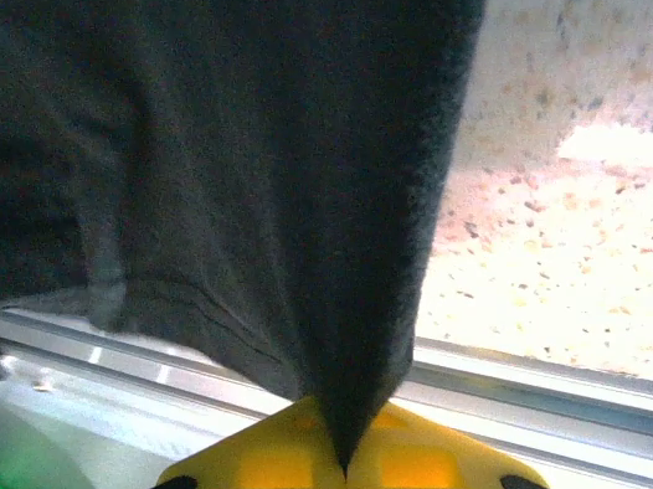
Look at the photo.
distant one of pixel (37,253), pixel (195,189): pixel (37,253)
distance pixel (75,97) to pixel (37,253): 8.4 cm
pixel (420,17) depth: 10.0 cm
